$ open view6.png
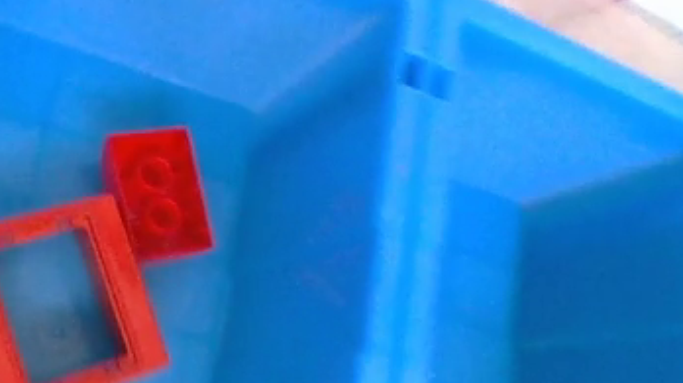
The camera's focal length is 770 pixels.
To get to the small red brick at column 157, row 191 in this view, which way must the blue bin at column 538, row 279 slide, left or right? left
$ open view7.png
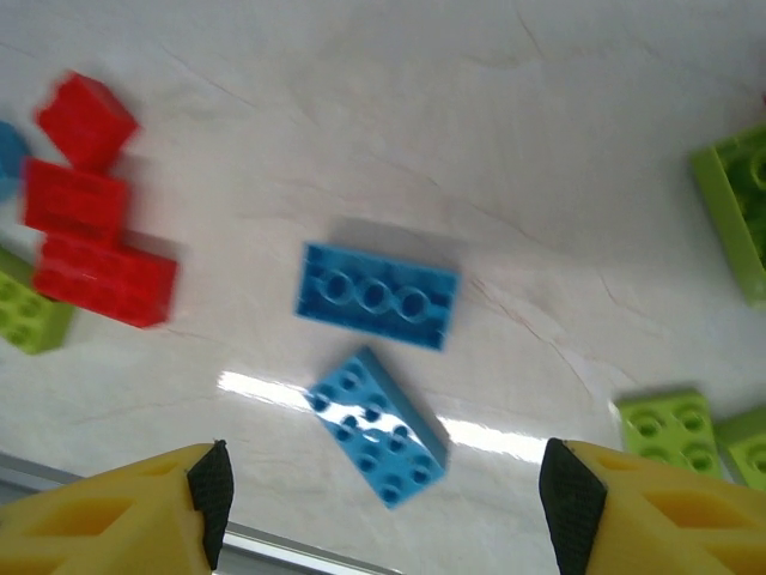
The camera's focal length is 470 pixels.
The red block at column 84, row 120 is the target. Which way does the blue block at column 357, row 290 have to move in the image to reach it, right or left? left
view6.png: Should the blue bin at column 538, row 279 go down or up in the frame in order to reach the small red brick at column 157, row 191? up
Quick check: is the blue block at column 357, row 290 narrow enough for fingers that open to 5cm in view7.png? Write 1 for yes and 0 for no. 1
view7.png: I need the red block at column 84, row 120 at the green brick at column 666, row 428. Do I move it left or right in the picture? right
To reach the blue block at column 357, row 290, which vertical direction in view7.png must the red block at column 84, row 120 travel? down
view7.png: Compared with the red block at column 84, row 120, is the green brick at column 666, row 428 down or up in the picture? down
